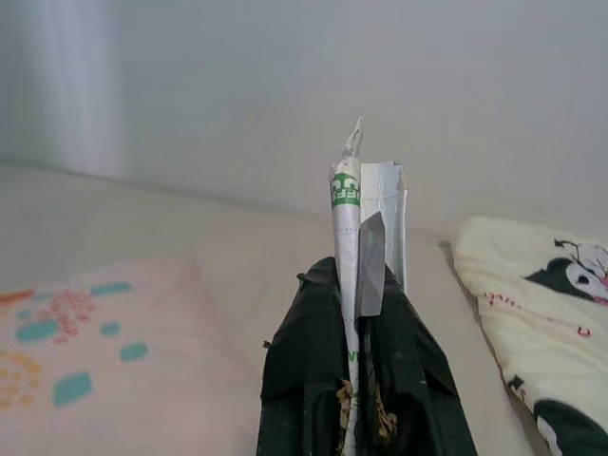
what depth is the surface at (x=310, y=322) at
74 mm
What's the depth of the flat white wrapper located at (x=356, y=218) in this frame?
94 mm
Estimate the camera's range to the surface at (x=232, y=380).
349 mm
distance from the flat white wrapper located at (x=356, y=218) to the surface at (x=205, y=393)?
290 mm
